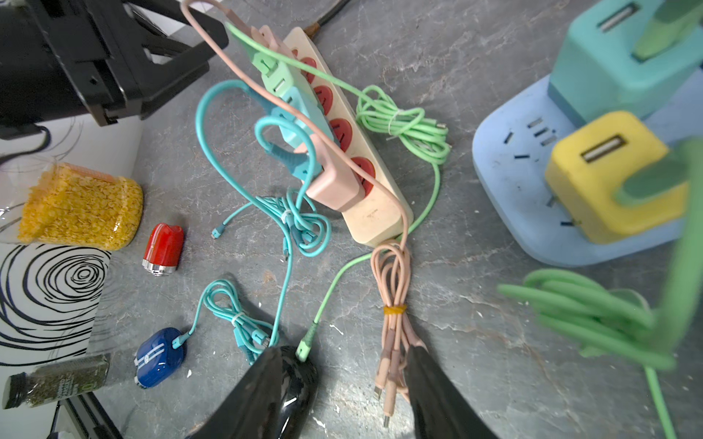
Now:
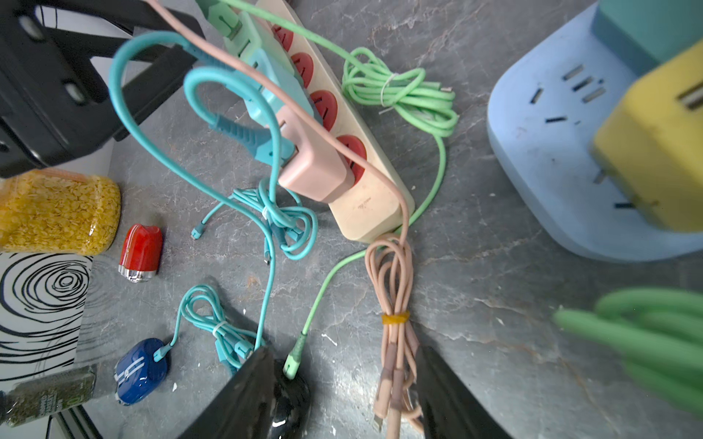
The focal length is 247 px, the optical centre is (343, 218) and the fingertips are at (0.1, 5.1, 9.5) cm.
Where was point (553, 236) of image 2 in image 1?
[521, 246]
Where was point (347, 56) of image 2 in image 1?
[360, 94]
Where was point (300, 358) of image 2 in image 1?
[311, 343]
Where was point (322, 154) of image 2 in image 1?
[342, 173]
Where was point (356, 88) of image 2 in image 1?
[368, 118]
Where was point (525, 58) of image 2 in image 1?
[500, 108]
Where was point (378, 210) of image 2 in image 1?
[383, 219]
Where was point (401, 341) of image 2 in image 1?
[399, 328]
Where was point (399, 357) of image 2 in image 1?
[396, 340]
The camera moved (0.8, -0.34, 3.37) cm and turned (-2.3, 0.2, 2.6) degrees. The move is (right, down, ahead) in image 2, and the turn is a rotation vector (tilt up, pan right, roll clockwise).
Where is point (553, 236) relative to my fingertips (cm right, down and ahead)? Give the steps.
Same point in image 1: (521, 246)
Lens distortion: small
With the camera's turn undone = (521, 246) rotated by (2.3, -0.2, -2.6) degrees = (520, 228)
Shift in x = 520 - 553 = -33 px
Pixels from centre = 520 - 343 = 177 px
Depth = (focal length * move right - pixels from centre * move ahead) / shift = (247 * 0.8 - 177 * 3.37) / (-33) = (197.6 - 596.49) / (-33) = -398.89 / (-33) = 12.1 cm
Right of the camera = (x - centre x) * depth / focal length = (553 - 343) * 12.1 / 247 = 10.3 cm
Down from the camera = (y - centre y) * depth / focal length = (236 - 218) * 12.1 / 247 = 0.9 cm
Offset = (right, down, depth) - fingertips = (10.3, 0.9, 12.1) - (0.1, 5.1, 9.5) = (10.2, -4.2, 2.6) cm
If I closed now, would that point be between the fingertips? no
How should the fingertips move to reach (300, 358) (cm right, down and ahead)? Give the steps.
Same point in image 1: (311, 343)
Lens distortion: small
With the camera's turn undone = (311, 343) rotated by (2.3, -0.2, -2.6) degrees = (316, 332)
Shift in y = 332 - 358 = -26 px
Pixels from centre = 332 - 218 = 114 px
Depth = (focal length * move down - pixels from centre * move ahead) / shift = (247 * (-0.34) - 114 * 3.37) / (-26) = (-83.98 - 384.18) / (-26) = -468.16 / (-26) = 18.0 cm
Right of the camera: about -3.2 cm
Down from the camera: about 9.6 cm
Offset = (right, down, depth) - fingertips = (-3.2, 9.6, 18.0) - (0.1, 5.1, 9.5) = (-3.3, 4.5, 8.5) cm
If I closed now, would that point be between the fingertips? no
